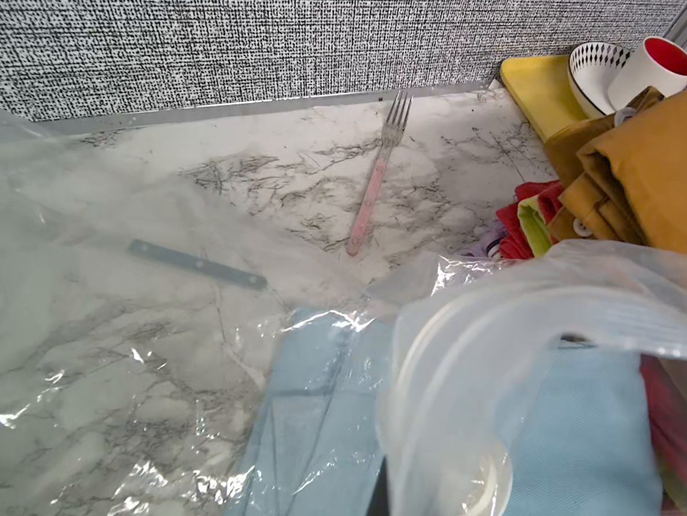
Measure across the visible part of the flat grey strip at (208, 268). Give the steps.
Physical size: about 11.8 cm
Opposite edges: (129, 245), (266, 286)
Apparent size = sqrt((266 - 129)^2 + (286 - 245)^2) = 143 px
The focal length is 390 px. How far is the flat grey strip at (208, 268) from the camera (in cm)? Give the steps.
Distance = focal length * physical size / apparent size = 390 * 11.8 / 143 = 32.2 cm
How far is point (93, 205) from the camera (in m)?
0.334
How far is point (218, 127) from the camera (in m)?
0.407
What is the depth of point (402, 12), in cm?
46.0
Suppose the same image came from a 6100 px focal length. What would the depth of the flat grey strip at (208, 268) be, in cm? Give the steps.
Distance = focal length * physical size / apparent size = 6100 * 11.8 / 143 = 503.4 cm
